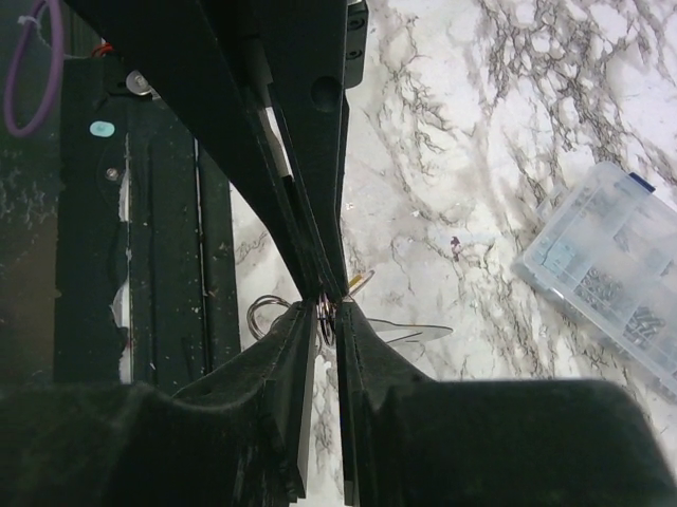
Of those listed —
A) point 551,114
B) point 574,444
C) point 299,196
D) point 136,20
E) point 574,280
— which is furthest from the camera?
point 551,114

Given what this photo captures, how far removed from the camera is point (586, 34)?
474 mm

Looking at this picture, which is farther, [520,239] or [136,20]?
[520,239]

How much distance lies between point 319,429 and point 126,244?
0.777 feet

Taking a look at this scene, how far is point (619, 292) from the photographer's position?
0.373 metres

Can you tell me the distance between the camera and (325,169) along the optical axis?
11.6cm

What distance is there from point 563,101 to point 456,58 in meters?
0.126

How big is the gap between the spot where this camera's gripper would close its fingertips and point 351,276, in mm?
233

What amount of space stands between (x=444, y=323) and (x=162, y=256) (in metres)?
0.263

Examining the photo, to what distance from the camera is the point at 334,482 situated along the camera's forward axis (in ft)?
1.099

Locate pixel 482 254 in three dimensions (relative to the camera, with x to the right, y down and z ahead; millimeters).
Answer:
(135, -2, 395)

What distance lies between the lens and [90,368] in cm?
34.3

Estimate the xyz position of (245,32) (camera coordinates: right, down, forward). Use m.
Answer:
(-0.021, -0.049, 0.090)

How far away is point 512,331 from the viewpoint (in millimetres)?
378

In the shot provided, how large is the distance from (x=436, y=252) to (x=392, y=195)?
2.73 inches

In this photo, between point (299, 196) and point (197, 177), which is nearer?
point (299, 196)

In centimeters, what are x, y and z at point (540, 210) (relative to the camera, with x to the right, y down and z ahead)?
(19.8, -4.6, 41.1)

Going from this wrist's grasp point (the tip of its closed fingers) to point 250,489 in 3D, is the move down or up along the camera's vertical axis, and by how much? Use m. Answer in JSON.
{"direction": "down", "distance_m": 0.017}

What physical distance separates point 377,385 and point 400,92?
16.36 inches

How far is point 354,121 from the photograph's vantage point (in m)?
0.423

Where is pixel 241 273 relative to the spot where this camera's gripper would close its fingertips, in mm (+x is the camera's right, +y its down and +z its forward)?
(-85, -5, 227)

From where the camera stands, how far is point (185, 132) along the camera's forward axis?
16.12 inches

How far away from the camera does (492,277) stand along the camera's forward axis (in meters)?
0.390

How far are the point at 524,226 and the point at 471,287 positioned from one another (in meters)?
0.085

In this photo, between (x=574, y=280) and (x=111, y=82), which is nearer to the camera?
(x=574, y=280)

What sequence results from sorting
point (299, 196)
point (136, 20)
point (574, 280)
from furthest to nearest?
point (574, 280) > point (299, 196) > point (136, 20)

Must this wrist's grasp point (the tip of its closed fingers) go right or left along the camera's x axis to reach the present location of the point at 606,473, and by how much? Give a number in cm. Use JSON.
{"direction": "right", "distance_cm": 2.4}
